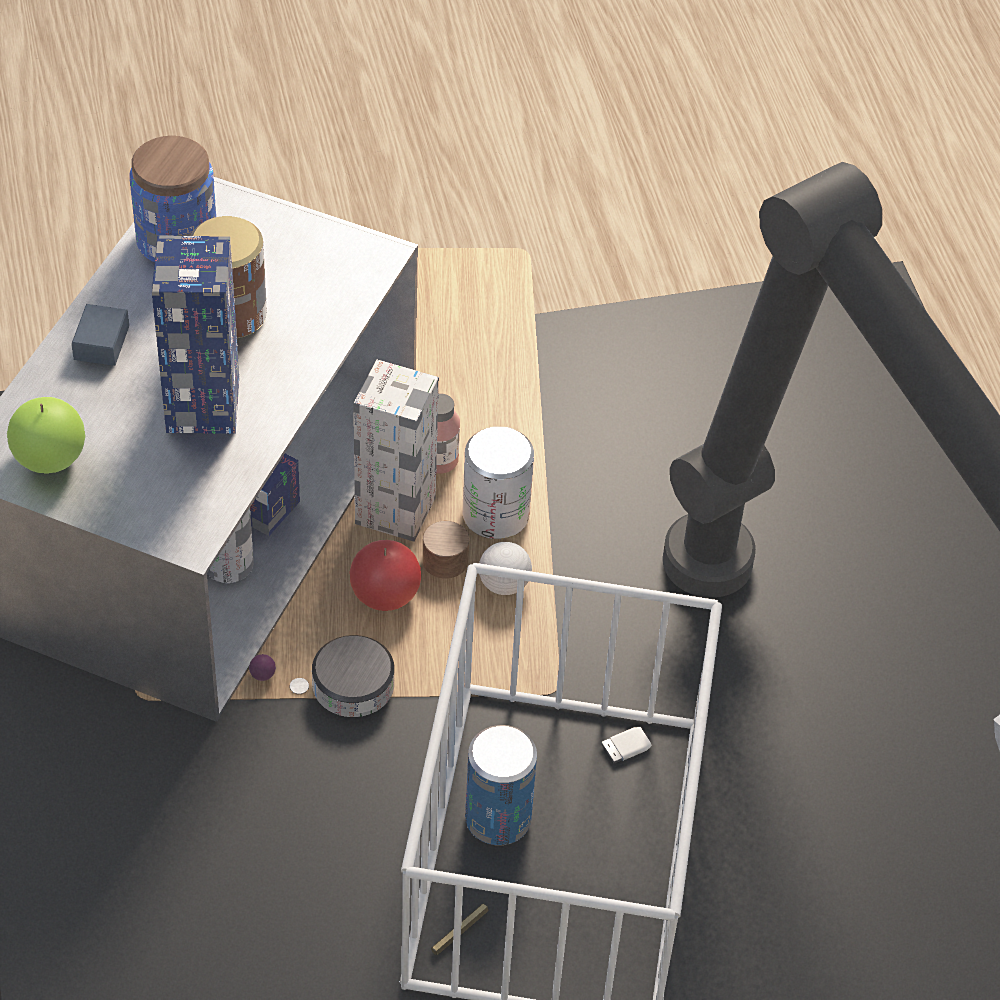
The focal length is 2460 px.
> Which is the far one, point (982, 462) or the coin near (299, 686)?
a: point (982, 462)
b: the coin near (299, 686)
b: the coin near (299, 686)
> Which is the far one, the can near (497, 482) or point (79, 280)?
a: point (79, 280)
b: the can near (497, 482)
a: point (79, 280)
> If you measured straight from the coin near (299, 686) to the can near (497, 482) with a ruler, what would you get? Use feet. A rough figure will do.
1 ft
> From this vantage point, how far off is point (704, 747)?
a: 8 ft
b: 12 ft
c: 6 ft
a: 8 ft
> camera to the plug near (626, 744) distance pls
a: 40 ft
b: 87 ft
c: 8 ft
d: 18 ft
c: 8 ft
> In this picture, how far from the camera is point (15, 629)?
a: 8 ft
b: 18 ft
a: 8 ft
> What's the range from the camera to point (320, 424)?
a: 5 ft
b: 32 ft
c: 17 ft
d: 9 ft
d: 9 ft
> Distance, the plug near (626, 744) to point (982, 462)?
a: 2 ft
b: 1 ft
a: 2 ft
